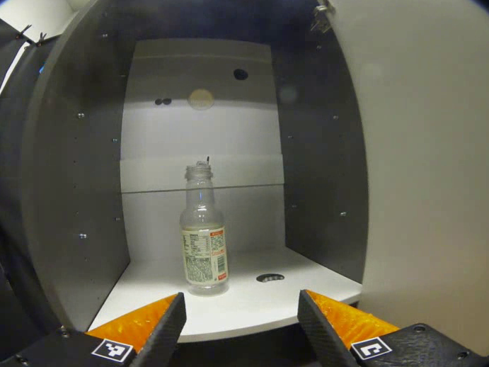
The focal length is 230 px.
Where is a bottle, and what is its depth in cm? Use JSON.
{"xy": [206, 260], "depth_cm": 27.1}
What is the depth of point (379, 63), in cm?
19.1
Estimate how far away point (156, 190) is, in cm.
41.6
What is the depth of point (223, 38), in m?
0.449
